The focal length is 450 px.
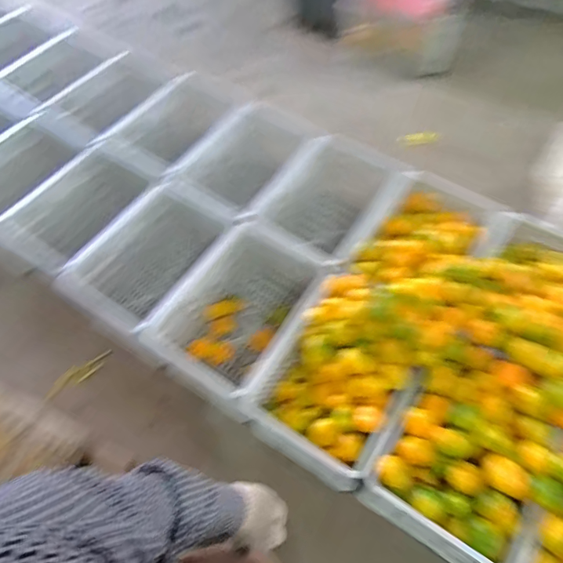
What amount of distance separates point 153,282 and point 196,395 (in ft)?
1.595

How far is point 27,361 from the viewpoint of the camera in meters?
1.669

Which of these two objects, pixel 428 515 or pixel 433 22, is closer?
pixel 428 515

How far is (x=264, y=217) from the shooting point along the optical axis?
1.546 meters

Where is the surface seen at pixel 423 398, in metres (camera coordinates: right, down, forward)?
(0.362, 0.298, 1.133)

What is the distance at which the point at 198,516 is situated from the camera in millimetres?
488

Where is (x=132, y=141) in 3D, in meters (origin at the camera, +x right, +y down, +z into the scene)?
(-0.598, -0.560, 1.781)

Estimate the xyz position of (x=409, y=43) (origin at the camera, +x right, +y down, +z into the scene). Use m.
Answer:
(0.614, -1.139, 2.131)

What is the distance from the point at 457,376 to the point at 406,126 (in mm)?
1366

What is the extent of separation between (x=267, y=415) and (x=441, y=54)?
6.169 feet

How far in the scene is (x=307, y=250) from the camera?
1.646 metres

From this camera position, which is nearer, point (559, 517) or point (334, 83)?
point (559, 517)

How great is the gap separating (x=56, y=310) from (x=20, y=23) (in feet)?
5.310

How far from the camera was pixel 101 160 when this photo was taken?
1.706m

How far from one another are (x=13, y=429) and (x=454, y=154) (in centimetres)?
197.8

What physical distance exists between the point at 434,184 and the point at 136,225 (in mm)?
1044

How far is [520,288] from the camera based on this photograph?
1309mm

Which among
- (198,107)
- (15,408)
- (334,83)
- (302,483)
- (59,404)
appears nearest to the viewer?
(15,408)

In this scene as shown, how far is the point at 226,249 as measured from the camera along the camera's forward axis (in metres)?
1.444

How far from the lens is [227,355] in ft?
5.002

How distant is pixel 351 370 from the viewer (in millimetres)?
1186

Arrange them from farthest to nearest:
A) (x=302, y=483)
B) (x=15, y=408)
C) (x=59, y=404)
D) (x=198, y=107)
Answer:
(x=198, y=107)
(x=59, y=404)
(x=302, y=483)
(x=15, y=408)

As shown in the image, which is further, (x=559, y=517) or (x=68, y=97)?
(x=68, y=97)
